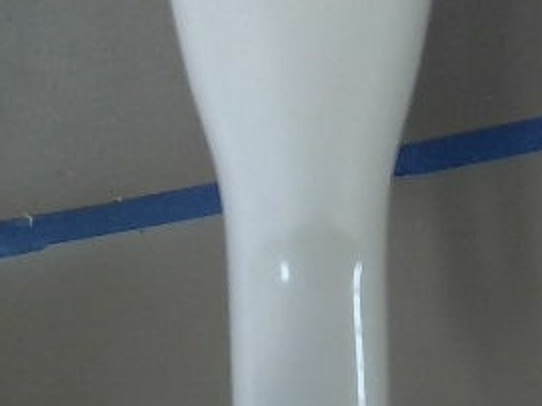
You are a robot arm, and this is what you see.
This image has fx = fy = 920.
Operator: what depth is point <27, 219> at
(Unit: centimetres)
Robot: 26.4
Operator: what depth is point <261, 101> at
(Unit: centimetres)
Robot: 12.4
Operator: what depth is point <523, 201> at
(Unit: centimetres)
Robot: 26.5
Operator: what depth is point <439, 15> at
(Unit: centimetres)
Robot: 24.4
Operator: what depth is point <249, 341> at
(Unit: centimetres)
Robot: 13.2
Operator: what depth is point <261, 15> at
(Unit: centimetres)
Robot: 12.1
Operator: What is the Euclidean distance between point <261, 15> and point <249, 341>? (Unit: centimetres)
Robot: 4.6
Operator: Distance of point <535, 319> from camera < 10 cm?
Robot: No.
